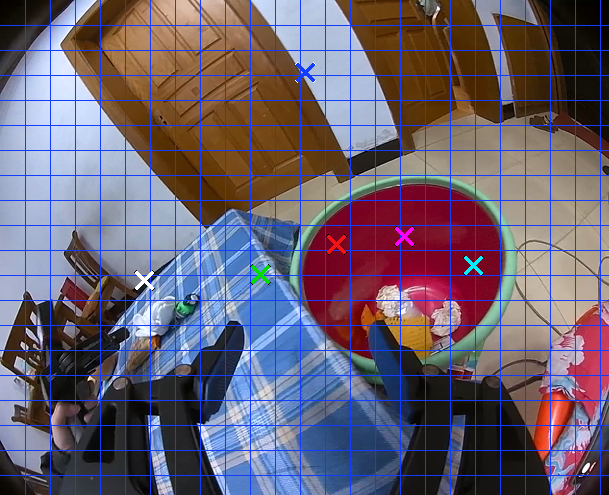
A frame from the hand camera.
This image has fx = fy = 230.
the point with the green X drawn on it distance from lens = 0.264m
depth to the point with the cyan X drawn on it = 0.263m
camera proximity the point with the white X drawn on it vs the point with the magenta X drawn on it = the point with the magenta X drawn on it
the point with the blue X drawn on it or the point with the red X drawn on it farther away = the point with the blue X drawn on it
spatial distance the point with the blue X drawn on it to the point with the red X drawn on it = 1.048m
